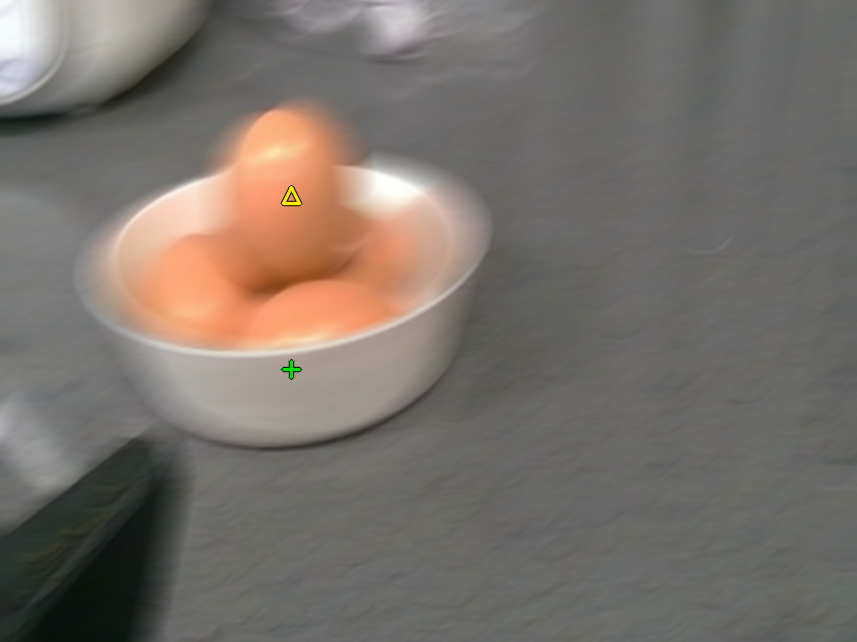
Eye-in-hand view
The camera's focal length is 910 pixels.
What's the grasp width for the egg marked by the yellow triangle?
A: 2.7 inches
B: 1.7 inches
B
